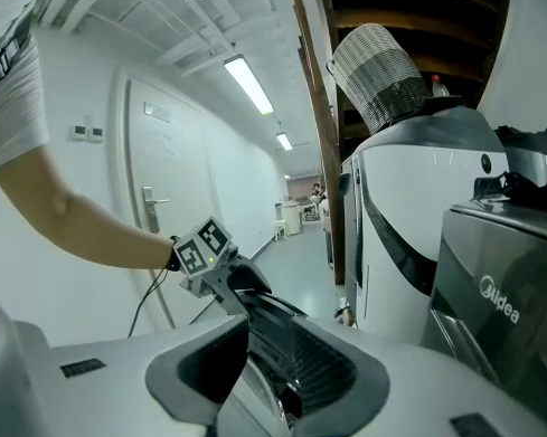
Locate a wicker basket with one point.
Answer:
(384, 79)

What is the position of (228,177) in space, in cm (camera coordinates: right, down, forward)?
(-59.0, -55.3, 217.6)

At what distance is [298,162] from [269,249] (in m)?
2.182

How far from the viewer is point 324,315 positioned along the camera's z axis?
1126mm

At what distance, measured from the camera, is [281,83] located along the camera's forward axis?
2015 millimetres

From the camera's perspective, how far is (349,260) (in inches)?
31.81

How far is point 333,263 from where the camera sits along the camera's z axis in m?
1.483

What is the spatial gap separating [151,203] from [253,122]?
2705 millimetres

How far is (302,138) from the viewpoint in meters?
3.911

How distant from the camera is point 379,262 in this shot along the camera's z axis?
0.496 metres

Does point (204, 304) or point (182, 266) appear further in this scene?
point (204, 304)

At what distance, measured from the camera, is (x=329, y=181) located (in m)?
1.380

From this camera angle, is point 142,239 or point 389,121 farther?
point 389,121

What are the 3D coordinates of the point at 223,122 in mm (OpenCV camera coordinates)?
(-695, -1355, 2159)

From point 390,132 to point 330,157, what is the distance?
971 millimetres

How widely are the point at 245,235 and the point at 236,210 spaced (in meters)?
0.408

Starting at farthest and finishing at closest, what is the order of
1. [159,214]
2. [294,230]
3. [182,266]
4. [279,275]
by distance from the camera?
[294,230], [279,275], [159,214], [182,266]

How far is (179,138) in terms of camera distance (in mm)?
1354
